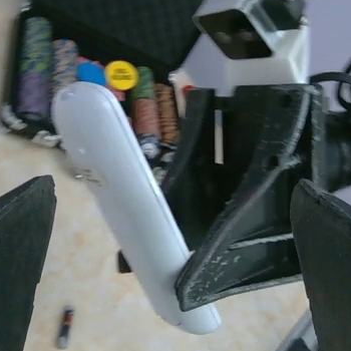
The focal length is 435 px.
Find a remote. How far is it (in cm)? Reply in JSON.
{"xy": [127, 204], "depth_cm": 18.5}
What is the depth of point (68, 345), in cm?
45.4
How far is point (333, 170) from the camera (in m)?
0.26
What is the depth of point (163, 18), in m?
0.74
